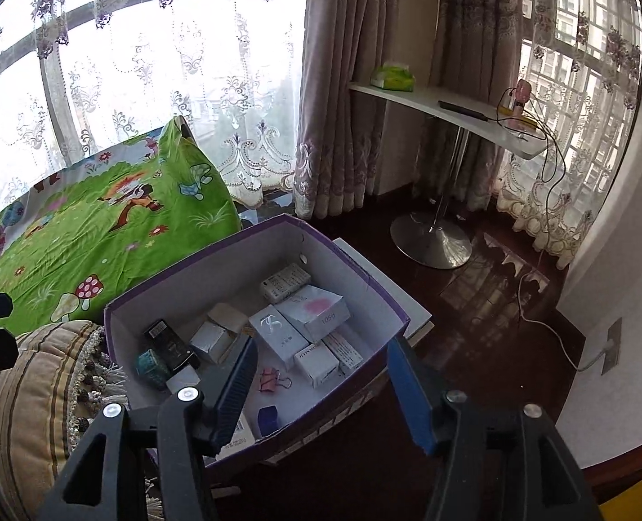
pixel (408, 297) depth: 17.6 in
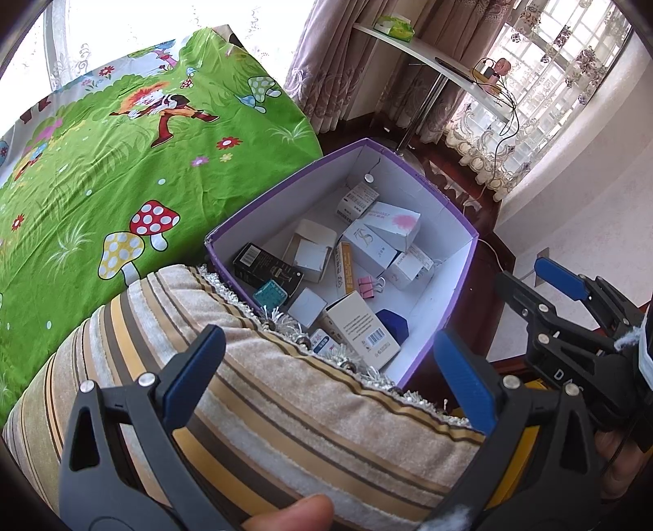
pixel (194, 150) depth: 11.2 in
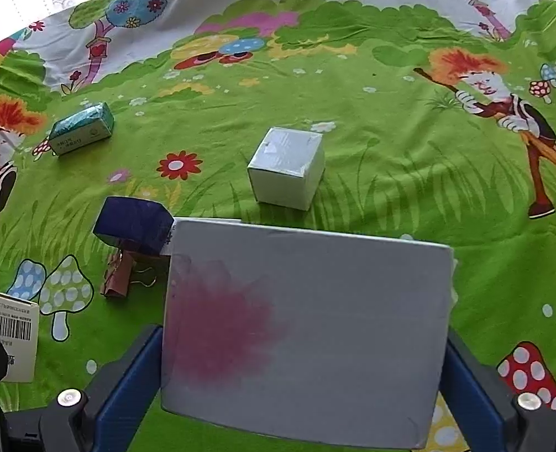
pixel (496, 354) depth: 6.8 in
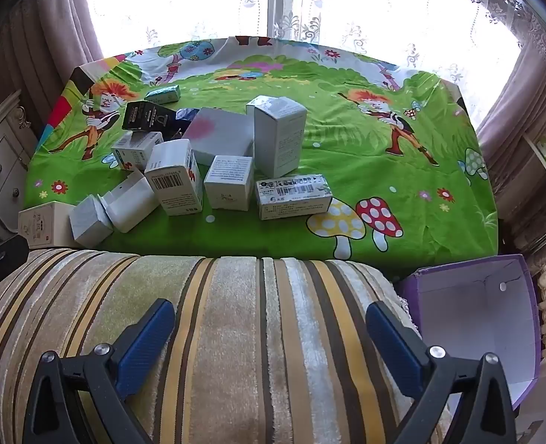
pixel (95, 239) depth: 7.8 in
